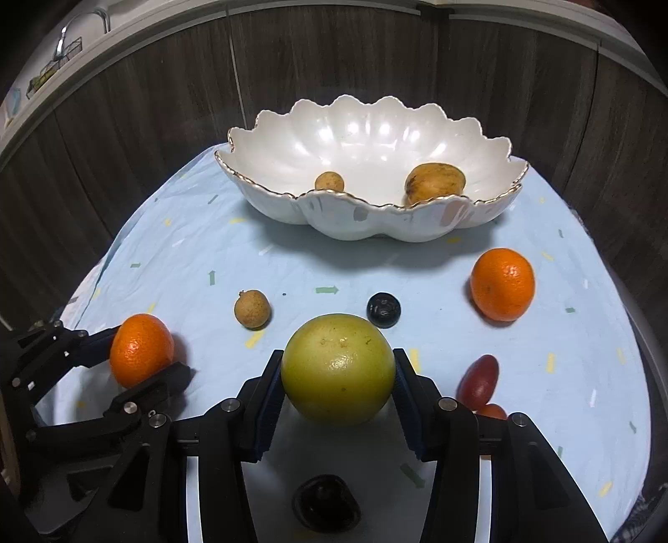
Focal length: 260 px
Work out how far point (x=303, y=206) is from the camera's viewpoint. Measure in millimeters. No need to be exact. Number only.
137

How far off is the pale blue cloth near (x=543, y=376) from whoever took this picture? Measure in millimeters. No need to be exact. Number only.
115

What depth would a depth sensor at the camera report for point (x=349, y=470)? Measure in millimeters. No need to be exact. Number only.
99

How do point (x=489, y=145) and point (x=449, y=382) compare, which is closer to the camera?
point (x=449, y=382)

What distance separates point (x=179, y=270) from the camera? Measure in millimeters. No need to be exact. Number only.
186

